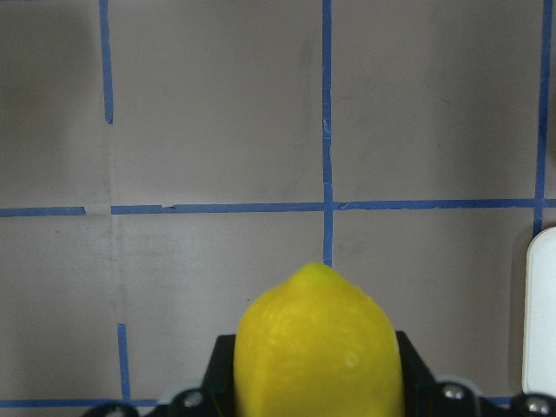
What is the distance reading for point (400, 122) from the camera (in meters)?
0.448

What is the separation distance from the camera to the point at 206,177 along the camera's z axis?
459 millimetres

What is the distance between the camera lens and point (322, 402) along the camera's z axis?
0.115 meters

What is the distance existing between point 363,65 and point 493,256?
0.863ft

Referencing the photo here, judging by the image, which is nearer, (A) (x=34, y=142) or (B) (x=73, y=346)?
(A) (x=34, y=142)

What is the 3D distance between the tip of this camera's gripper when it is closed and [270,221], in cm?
30.8

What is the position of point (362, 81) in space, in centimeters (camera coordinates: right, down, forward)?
(9.1, -14.0, 44.3)

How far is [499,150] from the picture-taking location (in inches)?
17.70

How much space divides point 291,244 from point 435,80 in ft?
0.792

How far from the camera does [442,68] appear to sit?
0.440m

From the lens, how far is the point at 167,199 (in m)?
0.462

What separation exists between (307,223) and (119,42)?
0.947 feet

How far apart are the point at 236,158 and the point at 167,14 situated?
0.564 feet

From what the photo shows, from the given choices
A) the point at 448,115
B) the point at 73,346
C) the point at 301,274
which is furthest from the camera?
the point at 73,346

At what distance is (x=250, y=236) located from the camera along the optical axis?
46.6 cm

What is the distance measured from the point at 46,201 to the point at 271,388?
0.442m

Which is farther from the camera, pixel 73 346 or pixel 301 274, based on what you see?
pixel 73 346

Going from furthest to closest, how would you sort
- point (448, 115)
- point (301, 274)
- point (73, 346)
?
point (73, 346), point (448, 115), point (301, 274)

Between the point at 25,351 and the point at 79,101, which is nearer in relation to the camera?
the point at 79,101

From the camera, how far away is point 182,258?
1.544ft

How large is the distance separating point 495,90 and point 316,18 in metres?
0.211

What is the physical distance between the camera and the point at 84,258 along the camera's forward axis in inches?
18.59

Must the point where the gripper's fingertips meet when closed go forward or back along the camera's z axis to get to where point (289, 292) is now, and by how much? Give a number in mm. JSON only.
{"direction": "back", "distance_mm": 28}

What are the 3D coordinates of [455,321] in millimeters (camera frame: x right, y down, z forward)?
(207, 133, 475)

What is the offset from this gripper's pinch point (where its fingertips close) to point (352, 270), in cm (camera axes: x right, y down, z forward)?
(7.2, 1.4, 30.9)

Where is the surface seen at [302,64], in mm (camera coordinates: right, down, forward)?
(25, -157, 442)

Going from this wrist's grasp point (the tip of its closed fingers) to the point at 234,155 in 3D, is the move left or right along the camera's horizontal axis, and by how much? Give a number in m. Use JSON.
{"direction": "left", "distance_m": 0.062}
